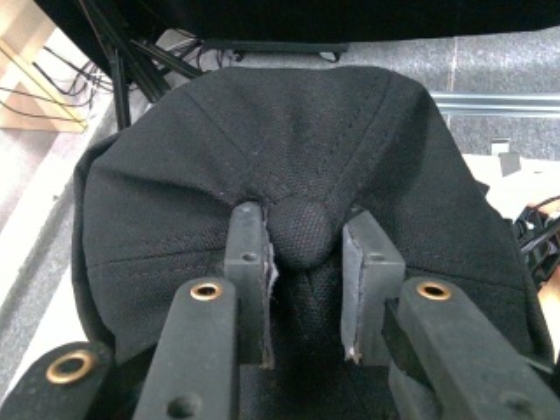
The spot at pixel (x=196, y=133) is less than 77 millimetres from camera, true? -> No
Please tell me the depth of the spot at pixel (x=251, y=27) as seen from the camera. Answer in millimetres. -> 1386
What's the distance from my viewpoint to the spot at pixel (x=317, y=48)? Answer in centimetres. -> 141.3
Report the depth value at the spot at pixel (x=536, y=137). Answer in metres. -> 1.120
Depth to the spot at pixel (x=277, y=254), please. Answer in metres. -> 0.101
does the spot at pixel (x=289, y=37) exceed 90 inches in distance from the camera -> No
